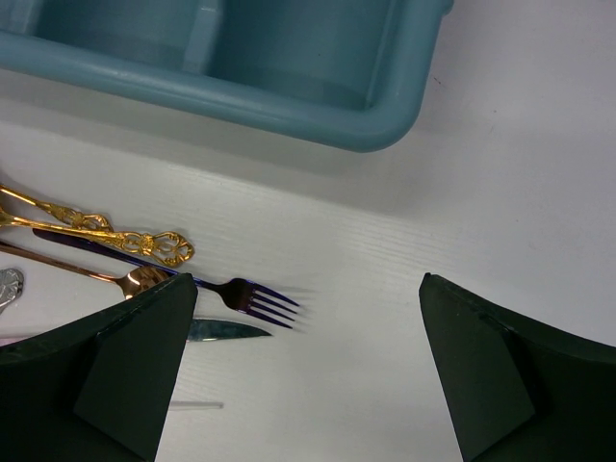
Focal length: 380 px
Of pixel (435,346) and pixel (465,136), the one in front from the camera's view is pixel (435,346).
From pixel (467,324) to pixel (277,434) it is 21.6 cm.
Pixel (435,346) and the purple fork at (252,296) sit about 16.8 cm from each other.
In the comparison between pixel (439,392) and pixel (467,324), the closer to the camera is pixel (467,324).
